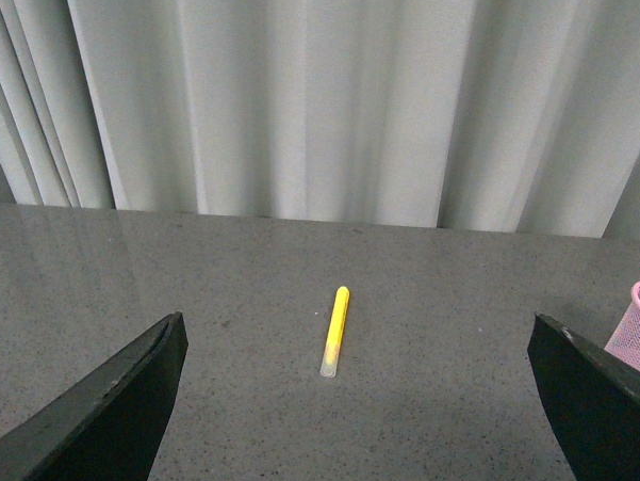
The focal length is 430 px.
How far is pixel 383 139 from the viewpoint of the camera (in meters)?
0.627

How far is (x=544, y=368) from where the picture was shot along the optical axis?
0.095m

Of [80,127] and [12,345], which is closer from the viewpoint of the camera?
[12,345]

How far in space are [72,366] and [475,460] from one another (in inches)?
15.23

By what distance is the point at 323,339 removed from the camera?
1.520 feet

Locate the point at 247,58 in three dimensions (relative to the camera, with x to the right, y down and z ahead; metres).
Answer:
(-0.100, -0.251, 0.583)

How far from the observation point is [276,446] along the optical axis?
0.355 meters

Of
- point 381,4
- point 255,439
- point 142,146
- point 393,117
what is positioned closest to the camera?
point 255,439

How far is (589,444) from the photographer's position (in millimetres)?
82

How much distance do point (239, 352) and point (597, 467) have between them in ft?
1.298

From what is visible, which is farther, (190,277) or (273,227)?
(273,227)

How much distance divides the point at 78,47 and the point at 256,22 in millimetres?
253

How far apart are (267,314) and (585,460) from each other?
0.430 metres

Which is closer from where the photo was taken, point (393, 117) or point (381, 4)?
point (381, 4)

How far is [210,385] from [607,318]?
475 mm

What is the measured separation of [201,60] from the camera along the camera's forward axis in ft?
1.867

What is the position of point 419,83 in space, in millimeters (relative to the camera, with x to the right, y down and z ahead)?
(132, -209, 567)

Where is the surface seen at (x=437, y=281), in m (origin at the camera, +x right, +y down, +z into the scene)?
(0.156, 0.054, 0.567)

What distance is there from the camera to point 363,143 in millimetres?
640

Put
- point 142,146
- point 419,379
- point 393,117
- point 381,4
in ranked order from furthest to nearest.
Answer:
point 142,146 > point 393,117 > point 381,4 > point 419,379

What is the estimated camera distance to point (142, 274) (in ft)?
1.814

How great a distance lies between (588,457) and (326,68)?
554 mm

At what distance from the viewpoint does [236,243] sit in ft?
2.048
